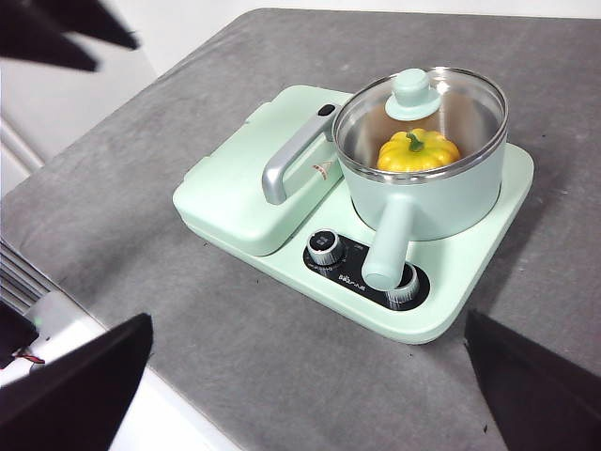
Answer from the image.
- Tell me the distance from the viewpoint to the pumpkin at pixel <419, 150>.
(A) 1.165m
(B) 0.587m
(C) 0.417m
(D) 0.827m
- (C) 0.417m
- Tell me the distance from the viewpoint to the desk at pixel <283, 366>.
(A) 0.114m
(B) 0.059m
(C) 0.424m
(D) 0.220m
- (C) 0.424m
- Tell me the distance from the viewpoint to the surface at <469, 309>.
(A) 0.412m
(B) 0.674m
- (A) 0.412m
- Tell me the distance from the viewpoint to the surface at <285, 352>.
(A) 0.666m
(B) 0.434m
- (B) 0.434m
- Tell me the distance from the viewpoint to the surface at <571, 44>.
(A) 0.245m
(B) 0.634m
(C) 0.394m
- (B) 0.634m
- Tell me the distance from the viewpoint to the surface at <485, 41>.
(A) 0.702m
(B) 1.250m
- (A) 0.702m
